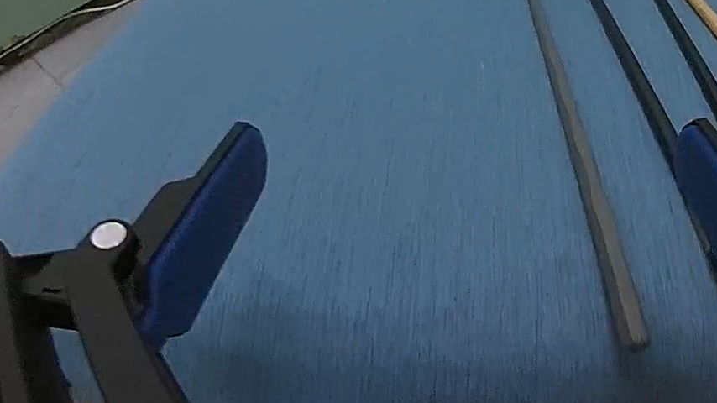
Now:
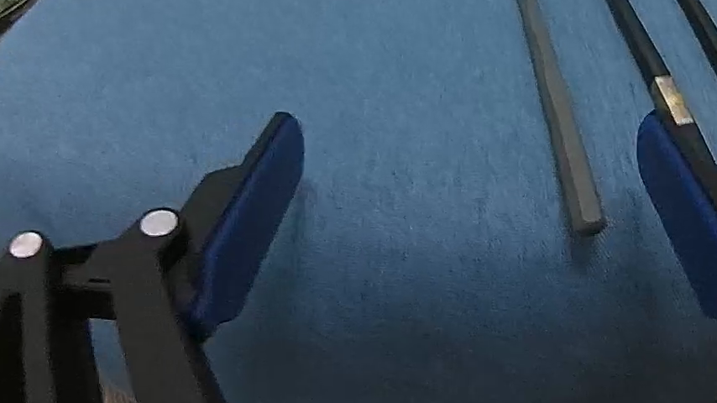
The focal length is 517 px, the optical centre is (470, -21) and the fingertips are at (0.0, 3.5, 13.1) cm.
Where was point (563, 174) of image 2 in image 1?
[610, 294]
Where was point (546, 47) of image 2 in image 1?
[591, 168]
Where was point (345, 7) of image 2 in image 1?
[382, 114]
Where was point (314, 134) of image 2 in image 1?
[365, 255]
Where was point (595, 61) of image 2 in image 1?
[635, 179]
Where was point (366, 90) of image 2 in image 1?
[409, 207]
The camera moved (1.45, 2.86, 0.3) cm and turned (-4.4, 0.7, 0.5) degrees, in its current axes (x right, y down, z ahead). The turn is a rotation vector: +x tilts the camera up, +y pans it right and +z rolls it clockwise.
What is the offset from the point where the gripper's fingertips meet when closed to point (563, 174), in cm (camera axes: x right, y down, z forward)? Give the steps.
Same point in image 1: (610, 294)
Lens distortion: too large to triangulate
Depth ≈ 12.6 cm
Right of the camera ≈ 2.4 cm
Down from the camera ≈ 5.1 cm
Offset = (right, down, depth) − fingertips = (2.4, 5.1, 12.6) − (0.0, 3.5, 13.1) = (2.4, 1.6, -0.5) cm
Between the fingers? maybe
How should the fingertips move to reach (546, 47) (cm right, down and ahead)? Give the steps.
Same point in image 1: (591, 168)
Lens distortion: too large to triangulate
Depth ≈ 17.0 cm
Right of the camera = (x − centre x) × depth ÷ focal length = (546 − 470) × 17.0 ÷ 517 = 2.5 cm
Down from the camera = (y − centre y) × depth ÷ focal length = (47 − (-21)) × 17.0 ÷ 517 = 2.2 cm
Offset = (right, down, depth) − fingertips = (2.5, 2.2, 17.0) − (0.0, 3.5, 13.1) = (2.5, -1.3, 3.9) cm
Between the fingers? no
